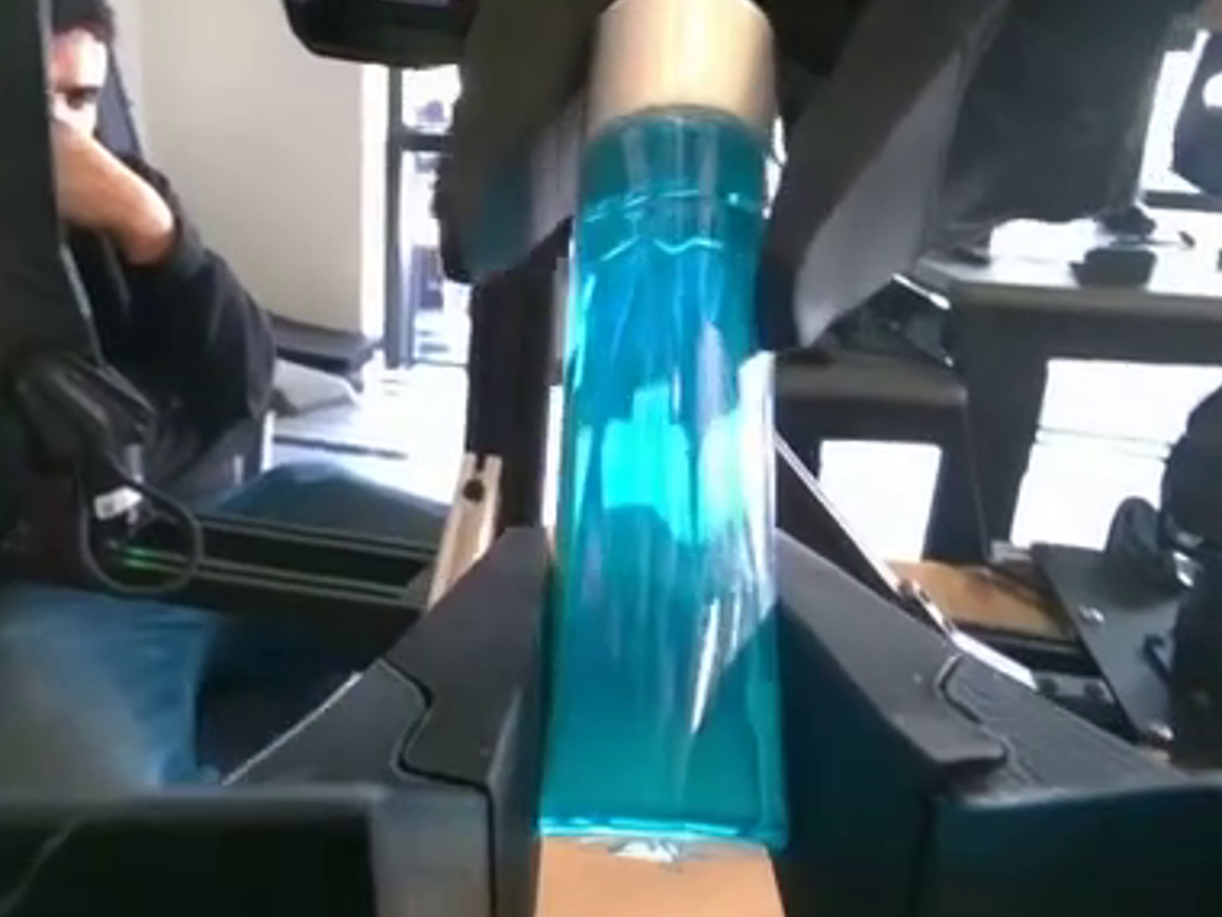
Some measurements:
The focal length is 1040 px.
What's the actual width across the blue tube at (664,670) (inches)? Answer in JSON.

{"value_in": 0.7}

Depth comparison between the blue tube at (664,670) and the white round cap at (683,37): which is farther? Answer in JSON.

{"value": "white round cap"}

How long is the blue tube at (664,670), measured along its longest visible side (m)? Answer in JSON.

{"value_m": 0.066}

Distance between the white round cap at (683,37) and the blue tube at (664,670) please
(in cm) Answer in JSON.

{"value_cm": 6.5}

